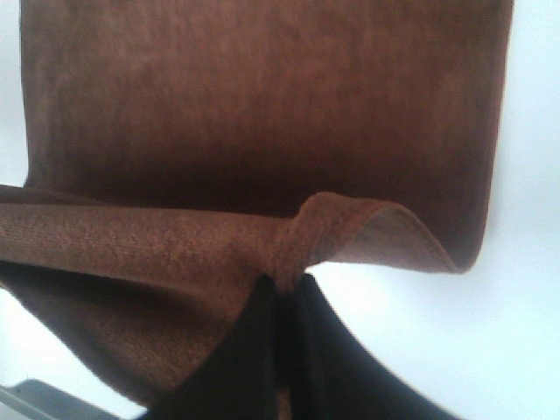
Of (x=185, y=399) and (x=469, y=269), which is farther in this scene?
(x=469, y=269)

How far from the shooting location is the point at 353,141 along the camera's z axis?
0.215 meters

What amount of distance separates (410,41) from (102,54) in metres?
0.182

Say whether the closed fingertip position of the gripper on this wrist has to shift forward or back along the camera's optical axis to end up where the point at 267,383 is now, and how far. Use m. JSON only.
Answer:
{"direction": "back", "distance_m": 0.050}

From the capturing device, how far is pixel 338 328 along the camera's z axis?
8.9 centimetres

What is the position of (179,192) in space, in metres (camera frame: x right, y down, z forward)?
(-0.060, -0.002, 0.260)

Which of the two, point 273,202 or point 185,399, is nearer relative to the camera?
point 185,399

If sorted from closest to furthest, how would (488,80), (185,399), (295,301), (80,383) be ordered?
(185,399) → (295,301) → (488,80) → (80,383)

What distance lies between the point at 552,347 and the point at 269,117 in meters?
0.171

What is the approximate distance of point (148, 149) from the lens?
26.4 centimetres

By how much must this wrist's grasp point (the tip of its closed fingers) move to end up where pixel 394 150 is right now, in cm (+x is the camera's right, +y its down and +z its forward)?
(5.4, -5.3, 8.8)

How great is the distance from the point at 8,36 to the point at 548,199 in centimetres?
35.3

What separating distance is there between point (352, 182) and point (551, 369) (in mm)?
123

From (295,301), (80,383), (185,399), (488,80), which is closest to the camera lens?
(185,399)

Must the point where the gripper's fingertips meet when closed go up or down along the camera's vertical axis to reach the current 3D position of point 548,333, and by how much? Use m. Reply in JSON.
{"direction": "down", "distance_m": 0.031}

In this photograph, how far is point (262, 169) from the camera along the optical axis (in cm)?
23.6

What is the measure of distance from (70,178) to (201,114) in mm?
111

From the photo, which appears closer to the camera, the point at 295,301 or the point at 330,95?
the point at 295,301

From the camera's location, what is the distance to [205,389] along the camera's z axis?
0.224 ft

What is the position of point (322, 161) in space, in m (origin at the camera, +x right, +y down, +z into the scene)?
(0.021, -0.017, 0.222)

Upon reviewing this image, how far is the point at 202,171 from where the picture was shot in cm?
25.2

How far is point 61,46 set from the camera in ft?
0.934

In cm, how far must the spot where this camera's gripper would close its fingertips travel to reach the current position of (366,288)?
12.3

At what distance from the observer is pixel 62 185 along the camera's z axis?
0.296 meters

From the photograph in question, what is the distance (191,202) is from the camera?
25.8 centimetres

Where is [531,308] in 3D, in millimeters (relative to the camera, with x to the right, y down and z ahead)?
(113, 51, 199)

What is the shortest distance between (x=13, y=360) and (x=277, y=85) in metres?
0.347
